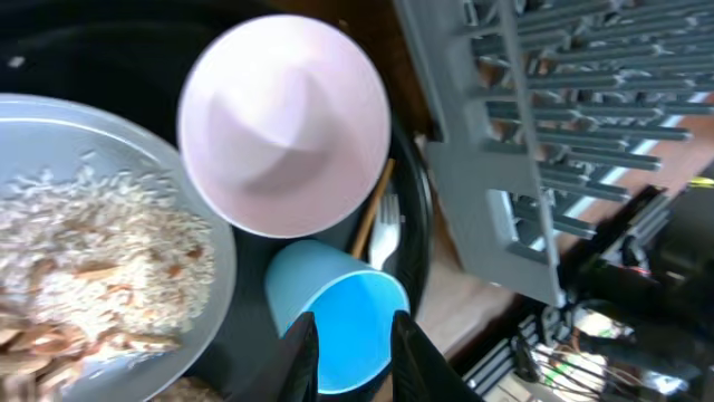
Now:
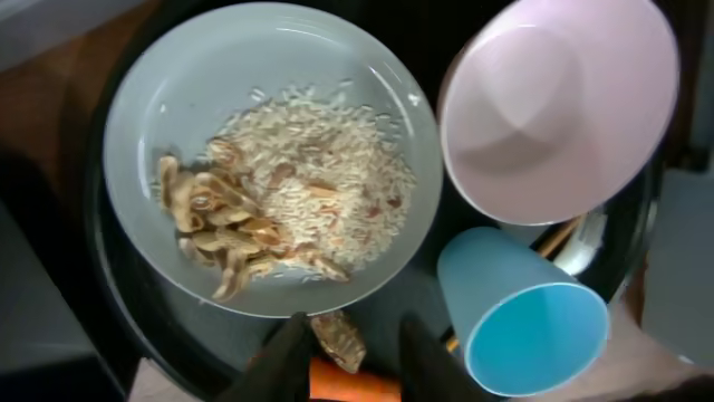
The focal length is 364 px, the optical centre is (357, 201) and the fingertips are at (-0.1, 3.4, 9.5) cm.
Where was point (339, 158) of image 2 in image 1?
[108, 232]
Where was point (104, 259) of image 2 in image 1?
out of view
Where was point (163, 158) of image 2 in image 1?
out of view
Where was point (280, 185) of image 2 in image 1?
[43, 285]
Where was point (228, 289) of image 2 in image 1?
out of view
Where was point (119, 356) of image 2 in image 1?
out of view
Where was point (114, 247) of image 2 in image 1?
out of view
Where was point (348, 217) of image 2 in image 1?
[146, 285]
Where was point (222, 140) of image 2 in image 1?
out of view
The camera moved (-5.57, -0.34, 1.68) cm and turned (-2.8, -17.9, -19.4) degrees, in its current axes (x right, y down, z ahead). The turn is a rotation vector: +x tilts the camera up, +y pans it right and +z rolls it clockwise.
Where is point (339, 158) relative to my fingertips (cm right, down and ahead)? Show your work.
Same point in image 1: (108, 232)
Lens distortion: small
With the camera's turn undone = (108, 232) rotated by (2.8, 17.9, 19.4) degrees = (253, 156)
Shift in x = 253 - 339 = -86 px
Pixels from centre = 253 - 357 = -104 px
Depth = (focal length * move right - pixels from centre * move ahead) / shift = (364 * (-5.57) - (-104) * 1.68) / (-86) = (-2027.48 - (-174.72)) / (-86) = -1852.76 / (-86) = 21.5 cm
Right of the camera = (x - centre x) * depth / focal length = (339 - 357) * 21.5 / 364 = -1.1 cm
Down from the camera = (y - centre y) * depth / focal length = (158 - 201) * 21.5 / 364 = -2.5 cm
From the fingertips = (right, down, depth) - fingertips = (-1.1, -2.5, 21.5) - (-0.1, 3.4, 9.5) = (-1.0, -5.9, 12.0) cm
Is that point where the fingertips would close? no
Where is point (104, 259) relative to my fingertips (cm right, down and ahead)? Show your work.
Same point in image 1: out of view, so can't triangulate
Estimated depth ≈ 22.1 cm
Right of the camera ≈ -15.6 cm
Down from the camera ≈ 3.6 cm
From the fingertips = (right, down, depth) - fingertips = (-15.6, 3.6, 22.1) - (-0.1, 3.4, 9.5) = (-15.5, 0.2, 12.6) cm
Is that point where the fingertips would close? no
